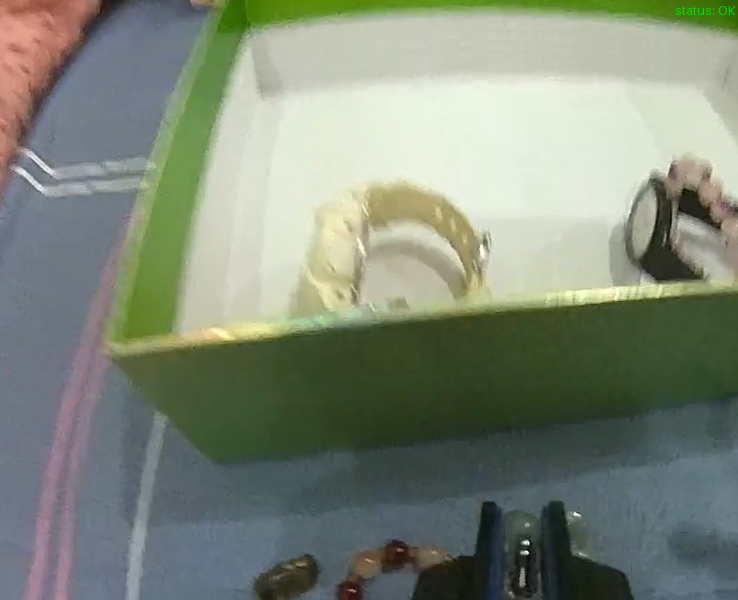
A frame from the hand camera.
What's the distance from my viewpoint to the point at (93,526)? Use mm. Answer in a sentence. The camera sees the point at (93,526) at a depth of 169 millimeters.
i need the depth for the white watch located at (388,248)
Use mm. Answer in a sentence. The camera is separated from the white watch located at (388,248) by 220 millimeters.
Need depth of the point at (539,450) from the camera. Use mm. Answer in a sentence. From the viewpoint of this photo, the point at (539,450) is 169 millimeters away.
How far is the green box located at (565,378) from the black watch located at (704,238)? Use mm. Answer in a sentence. distance from the green box located at (565,378) to the black watch located at (704,238) is roughly 122 millimeters
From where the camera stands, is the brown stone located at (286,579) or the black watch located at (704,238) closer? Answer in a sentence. The brown stone located at (286,579) and the black watch located at (704,238) differ in depth, and the closer of them is the brown stone.
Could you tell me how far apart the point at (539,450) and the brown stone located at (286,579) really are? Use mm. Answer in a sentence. Measured in 3D, the distance from the point at (539,450) to the brown stone located at (286,579) is 87 millimeters.
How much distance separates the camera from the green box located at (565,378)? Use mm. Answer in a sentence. The green box located at (565,378) sits 144 millimeters from the camera.
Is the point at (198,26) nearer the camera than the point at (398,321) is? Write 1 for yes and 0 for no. 0
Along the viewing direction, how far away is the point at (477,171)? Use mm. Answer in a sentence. The distance from the camera to the point at (477,171) is 241 millimeters.
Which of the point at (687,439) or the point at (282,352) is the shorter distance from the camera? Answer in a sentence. Of the point at (687,439) and the point at (282,352), the shallower in depth is the point at (282,352).
